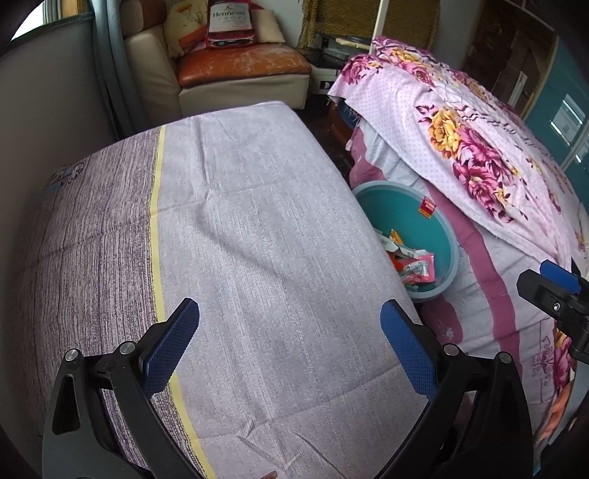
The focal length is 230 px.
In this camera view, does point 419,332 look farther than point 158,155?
No

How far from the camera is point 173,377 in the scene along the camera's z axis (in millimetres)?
162

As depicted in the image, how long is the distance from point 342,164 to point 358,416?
3.466 ft

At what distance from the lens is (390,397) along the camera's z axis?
0.17 meters

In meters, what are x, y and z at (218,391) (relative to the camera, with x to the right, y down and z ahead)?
(-0.062, 0.135, 0.162)

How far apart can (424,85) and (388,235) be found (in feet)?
1.49

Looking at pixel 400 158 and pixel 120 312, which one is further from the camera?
pixel 400 158

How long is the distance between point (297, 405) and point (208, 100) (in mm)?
1115

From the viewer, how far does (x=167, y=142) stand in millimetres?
319

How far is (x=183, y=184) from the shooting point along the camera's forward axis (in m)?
0.27

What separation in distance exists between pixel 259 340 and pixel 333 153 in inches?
42.15

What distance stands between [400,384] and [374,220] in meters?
0.36

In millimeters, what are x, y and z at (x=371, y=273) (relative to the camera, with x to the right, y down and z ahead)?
(90, 36, 233)

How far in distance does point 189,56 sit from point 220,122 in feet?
3.23

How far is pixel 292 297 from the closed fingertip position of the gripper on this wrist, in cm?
8.5

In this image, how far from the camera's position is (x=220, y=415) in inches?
5.88

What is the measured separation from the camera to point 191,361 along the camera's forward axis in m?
0.17

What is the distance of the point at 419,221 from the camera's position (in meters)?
0.42

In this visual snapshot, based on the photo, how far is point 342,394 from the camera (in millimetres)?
169

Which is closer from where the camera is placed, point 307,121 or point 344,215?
point 344,215

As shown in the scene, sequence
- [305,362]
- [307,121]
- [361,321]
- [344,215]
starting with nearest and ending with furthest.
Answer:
[305,362] → [361,321] → [344,215] → [307,121]

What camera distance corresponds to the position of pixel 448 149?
0.35m

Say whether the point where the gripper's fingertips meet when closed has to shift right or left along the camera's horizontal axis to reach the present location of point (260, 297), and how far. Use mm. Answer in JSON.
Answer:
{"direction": "left", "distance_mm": 27}

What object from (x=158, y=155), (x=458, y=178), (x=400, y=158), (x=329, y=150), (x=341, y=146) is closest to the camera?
(x=158, y=155)

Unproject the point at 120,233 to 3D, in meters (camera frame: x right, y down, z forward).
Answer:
(-0.212, -0.008, 0.229)

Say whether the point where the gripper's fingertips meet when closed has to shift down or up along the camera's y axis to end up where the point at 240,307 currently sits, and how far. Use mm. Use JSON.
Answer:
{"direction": "down", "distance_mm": 30}

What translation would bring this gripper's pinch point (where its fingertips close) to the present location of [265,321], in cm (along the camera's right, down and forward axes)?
(-2.1, 4.1, 7.1)
